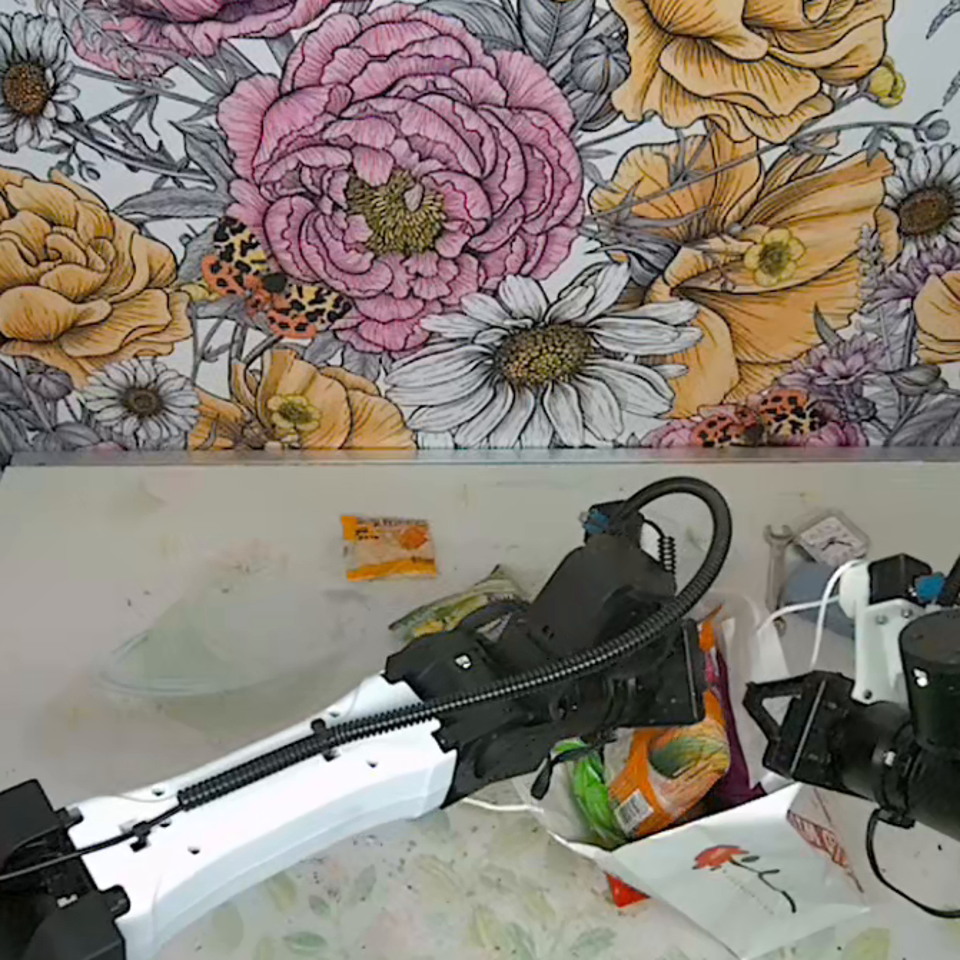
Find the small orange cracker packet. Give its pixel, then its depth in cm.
(375, 545), 112.2 cm
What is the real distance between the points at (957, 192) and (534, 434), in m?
0.49
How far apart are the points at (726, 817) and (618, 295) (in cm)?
60.8
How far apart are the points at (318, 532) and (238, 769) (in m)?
0.65
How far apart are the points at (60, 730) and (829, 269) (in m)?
0.87
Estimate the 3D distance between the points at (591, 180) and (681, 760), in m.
0.57
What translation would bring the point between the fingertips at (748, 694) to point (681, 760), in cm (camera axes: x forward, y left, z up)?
-1.8, 4.9, -4.1
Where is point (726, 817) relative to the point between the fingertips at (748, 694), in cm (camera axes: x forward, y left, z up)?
-6.6, 3.1, -6.8
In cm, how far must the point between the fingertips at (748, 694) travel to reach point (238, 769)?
38.0
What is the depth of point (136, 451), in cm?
126.4
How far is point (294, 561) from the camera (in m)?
1.13
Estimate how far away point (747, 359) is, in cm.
117.6
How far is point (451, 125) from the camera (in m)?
0.97
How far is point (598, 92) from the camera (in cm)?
95.0
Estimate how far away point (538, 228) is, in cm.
105.0
